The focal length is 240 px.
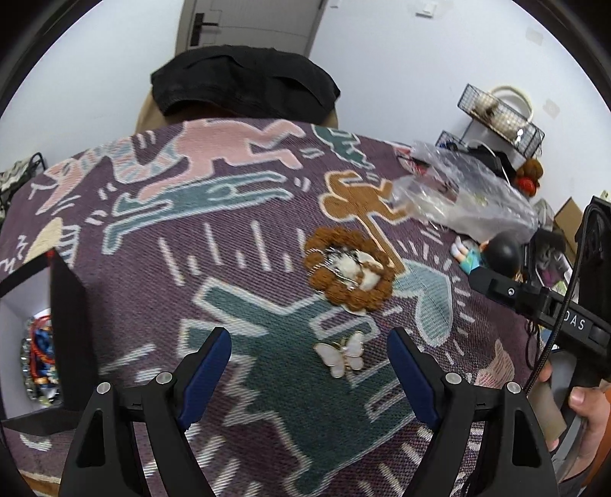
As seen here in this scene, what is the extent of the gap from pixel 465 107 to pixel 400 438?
0.796 metres

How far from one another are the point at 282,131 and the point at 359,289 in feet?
0.973

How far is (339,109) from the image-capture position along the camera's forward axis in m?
1.106

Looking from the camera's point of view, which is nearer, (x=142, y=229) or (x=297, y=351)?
(x=297, y=351)

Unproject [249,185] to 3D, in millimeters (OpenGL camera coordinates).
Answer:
(-70, 98, -268)

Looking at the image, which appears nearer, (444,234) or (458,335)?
(458,335)

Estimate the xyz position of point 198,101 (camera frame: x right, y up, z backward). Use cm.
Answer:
(-23.6, 35.6, -37.5)

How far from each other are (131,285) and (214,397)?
116mm

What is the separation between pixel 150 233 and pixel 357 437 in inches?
9.91

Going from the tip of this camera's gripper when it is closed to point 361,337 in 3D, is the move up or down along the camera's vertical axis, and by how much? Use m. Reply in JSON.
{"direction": "down", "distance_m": 0.022}

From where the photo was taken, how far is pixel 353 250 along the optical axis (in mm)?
226

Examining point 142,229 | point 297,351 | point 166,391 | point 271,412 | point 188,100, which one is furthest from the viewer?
point 188,100

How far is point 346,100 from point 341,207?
3.729 ft

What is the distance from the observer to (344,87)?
1.017 meters

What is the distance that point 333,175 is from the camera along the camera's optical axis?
32.8 cm

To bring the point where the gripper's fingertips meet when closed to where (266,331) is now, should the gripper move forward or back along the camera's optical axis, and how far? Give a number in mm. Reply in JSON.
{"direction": "forward", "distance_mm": 39}

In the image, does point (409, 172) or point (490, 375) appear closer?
point (490, 375)

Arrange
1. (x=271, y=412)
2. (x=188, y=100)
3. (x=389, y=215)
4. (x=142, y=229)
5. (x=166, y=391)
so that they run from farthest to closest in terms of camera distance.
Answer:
(x=188, y=100) → (x=389, y=215) → (x=142, y=229) → (x=271, y=412) → (x=166, y=391)

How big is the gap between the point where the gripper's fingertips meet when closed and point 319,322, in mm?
56

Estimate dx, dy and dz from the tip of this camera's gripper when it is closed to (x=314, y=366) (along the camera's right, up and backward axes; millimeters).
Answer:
(5, -39, -31)

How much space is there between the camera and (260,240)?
0.727ft

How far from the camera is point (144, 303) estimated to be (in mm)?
154

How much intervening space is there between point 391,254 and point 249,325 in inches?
6.84

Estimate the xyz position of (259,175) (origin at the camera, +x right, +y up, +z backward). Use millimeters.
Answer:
(-63, 117, -286)

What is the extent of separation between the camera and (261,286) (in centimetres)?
19.2

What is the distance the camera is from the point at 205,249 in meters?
0.199

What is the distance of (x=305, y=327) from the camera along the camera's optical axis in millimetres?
180
